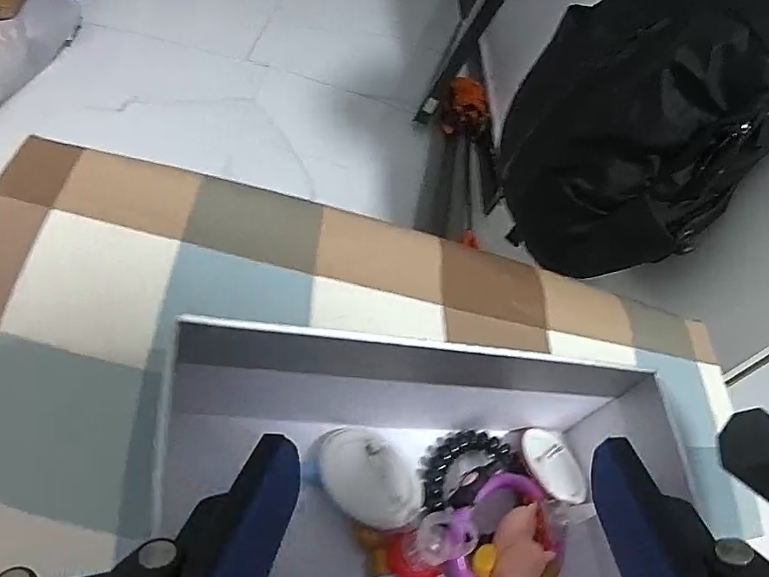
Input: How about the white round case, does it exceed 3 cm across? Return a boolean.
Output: True
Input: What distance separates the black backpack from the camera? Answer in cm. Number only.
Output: 36.9
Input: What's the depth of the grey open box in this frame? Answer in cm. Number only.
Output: 17.0
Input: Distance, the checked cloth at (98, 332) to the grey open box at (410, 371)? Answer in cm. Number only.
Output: 11.9
